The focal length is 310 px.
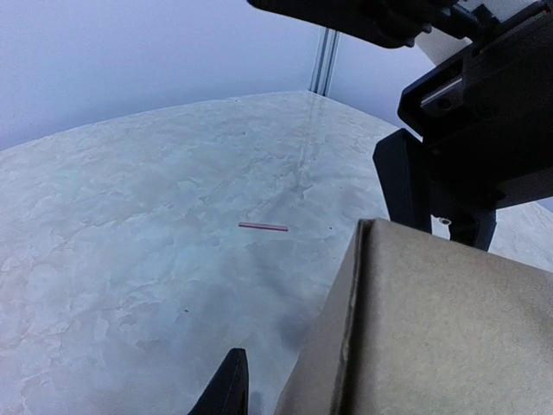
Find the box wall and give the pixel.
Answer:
[432,328]

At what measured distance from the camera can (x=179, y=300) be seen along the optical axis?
0.511 feet

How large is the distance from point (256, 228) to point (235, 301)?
0.217 ft

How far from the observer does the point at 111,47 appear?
0.314 metres

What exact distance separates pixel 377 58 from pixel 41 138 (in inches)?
23.49

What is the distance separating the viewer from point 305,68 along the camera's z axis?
603 mm

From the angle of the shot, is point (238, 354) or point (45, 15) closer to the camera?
point (238, 354)

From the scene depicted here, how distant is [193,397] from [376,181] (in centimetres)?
26.0

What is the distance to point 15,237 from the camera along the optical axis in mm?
163

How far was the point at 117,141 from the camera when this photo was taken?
0.298 meters

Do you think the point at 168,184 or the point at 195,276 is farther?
the point at 168,184

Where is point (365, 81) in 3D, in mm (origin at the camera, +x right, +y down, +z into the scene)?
(184, -263, 581)

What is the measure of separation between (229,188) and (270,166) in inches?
2.38

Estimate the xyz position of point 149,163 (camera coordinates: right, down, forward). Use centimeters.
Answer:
(-12.0, -4.2, 26.9)

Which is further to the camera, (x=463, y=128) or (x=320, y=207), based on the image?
(x=320, y=207)

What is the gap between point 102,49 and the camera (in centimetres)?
30.7

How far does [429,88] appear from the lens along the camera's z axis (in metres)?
0.105

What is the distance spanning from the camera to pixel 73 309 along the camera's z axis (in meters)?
0.134
